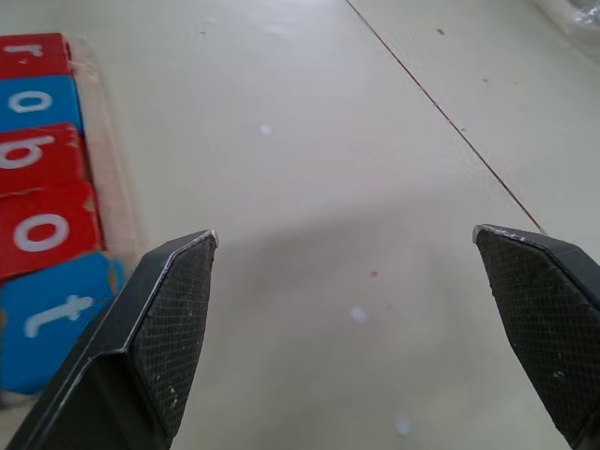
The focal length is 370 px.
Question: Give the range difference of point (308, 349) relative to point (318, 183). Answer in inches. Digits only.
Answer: -1.7

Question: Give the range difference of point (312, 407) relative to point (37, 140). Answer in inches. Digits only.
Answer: -1.3

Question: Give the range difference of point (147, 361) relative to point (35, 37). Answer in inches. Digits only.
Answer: -4.1

